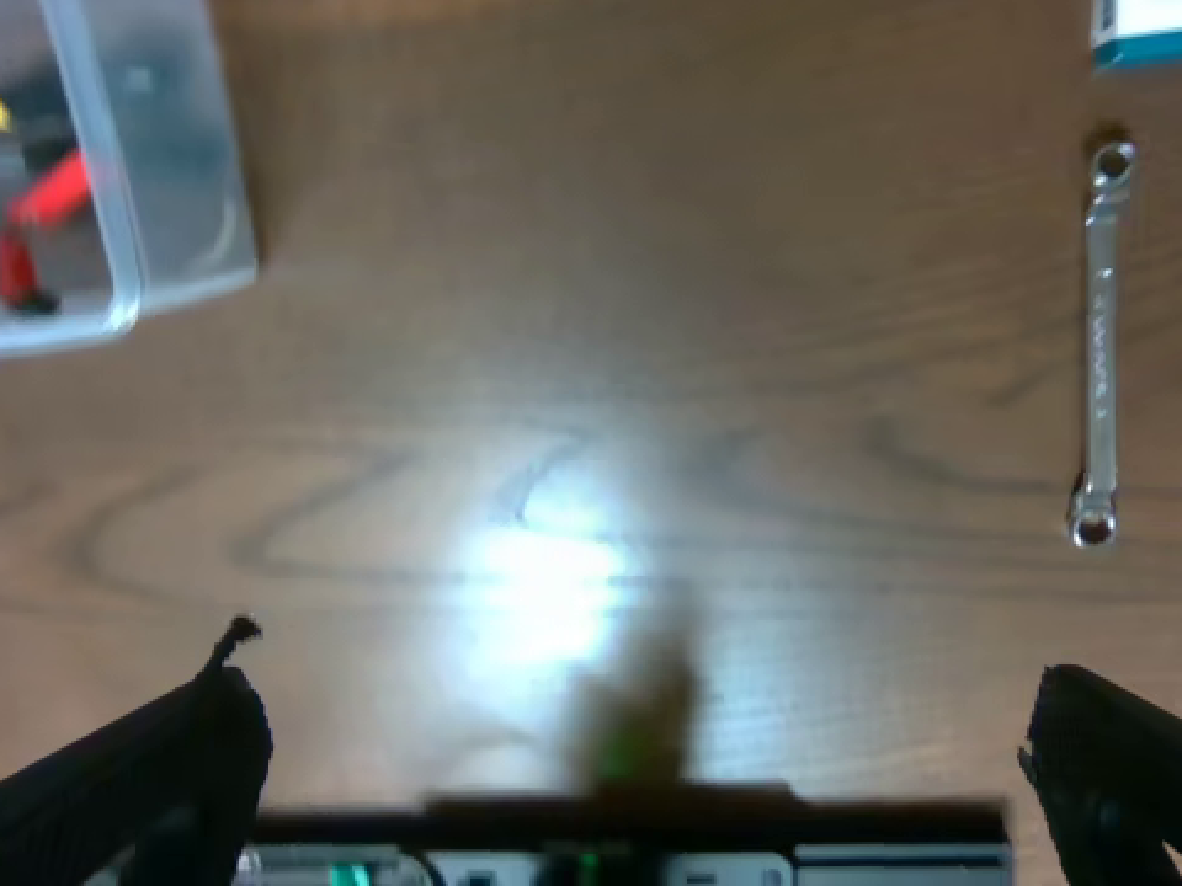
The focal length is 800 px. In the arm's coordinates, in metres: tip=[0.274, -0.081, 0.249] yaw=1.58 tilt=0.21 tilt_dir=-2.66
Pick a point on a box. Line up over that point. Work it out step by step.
Box: at (20, 89)
Spot straight below the gripper: (701, 374)
Error right in the image ≈ -0.303 m
Error up in the image ≈ 0.119 m
Image right, in the arm's axes = (cos(yaw), sin(yaw)) = (cos(1.58), sin(1.58)) = (-0.009, 1.000)
Image up, in the arm's axes = (-sin(yaw), cos(yaw)) = (-1.000, -0.009)
Move = error right × image right + error up × image up = -0.303 × (-0.009, 1.000) + 0.119 × (-1.000, -0.009) = (-0.116, -0.304) m
New position = tip + move = (0.274, -0.081) + (-0.116, -0.304) = (0.158, -0.385) m
Length of the move = √((-0.116)² + (-0.304)²) = 0.325 m
Lined up already (within 0.02 m)? 0.325 ≥ 0.02, so no
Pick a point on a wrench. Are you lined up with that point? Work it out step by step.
Wrench: at (1094, 508)
Spot straight below the gripper: (701, 374)
Error right in the image ≈ 0.169 m
Error up in the image ≈ -0.052 m
Image right, in the arm's axes = (cos(yaw), sin(yaw)) = (cos(1.58), sin(1.58)) = (-0.009, 1.000)
Image up, in the arm's axes = (-sin(yaw), cos(yaw)) = (-1.000, -0.009)
Move = error right × image right + error up × image up = 0.169 × (-0.009, 1.000) + (-0.052) × (-1.000, -0.009) = (0.050, 0.169) m
New position = tip + move = (0.274, -0.081) + (0.050, 0.169) = (0.324, 0.088) m
Length of the move = √(0.050² + 0.169²) = 0.176 m
Lined up (within 0.02 m)? 0.176 ≥ 0.02, so no
